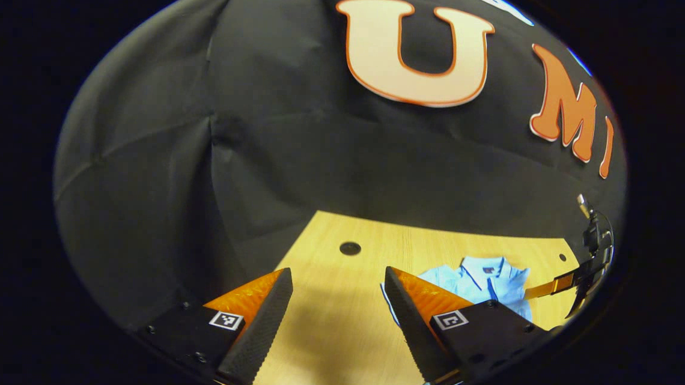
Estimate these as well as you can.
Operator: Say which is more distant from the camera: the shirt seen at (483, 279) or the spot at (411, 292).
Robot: shirt seen at (483, 279)
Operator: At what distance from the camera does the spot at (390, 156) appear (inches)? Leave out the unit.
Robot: 17.2
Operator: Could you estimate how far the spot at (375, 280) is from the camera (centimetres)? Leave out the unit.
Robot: 38.2
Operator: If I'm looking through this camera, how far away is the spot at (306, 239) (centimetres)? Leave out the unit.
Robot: 49.8
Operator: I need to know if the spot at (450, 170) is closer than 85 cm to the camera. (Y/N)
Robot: Y
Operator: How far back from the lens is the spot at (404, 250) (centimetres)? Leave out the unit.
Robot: 48.2
